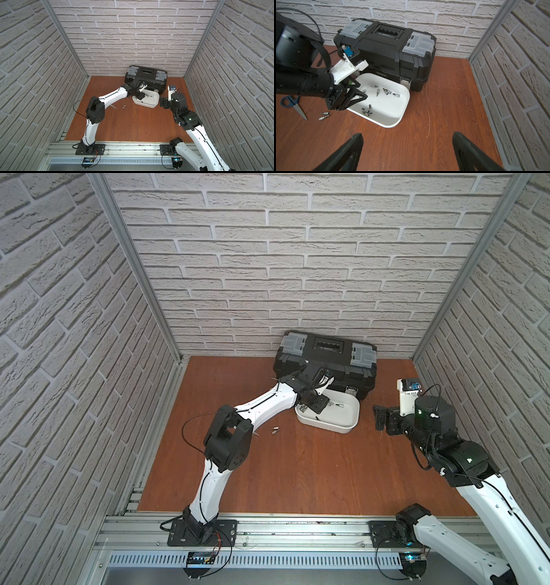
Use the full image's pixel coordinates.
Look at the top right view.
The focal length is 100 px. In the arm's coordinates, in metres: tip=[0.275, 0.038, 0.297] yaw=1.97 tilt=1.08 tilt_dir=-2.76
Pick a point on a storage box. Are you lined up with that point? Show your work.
Storage box: pixel (388, 112)
Where the gripper would land if lowered vertically: (405, 151)
Error right in the image ~ -0.073 m
Error up in the image ~ 0.124 m
Image right, in the arm's axes = (cos(yaw), sin(yaw)) = (cos(1.97), sin(1.97)) = (-0.389, 0.921)
Image up, in the arm's axes = (-sin(yaw), cos(yaw)) = (-0.921, -0.389)
Move = error right * image right + error up * image up = -0.073 * (-0.389, 0.921) + 0.124 * (-0.921, -0.389) = (-0.086, -0.115) m
Goal = tip + move = (0.275, 0.038) + (-0.086, -0.115) = (0.189, -0.077) m
Distance to move = sqrt((-0.086)**2 + (-0.115)**2) = 0.144 m
Lined up (within 0.02 m)? 0.144 >= 0.02, so no
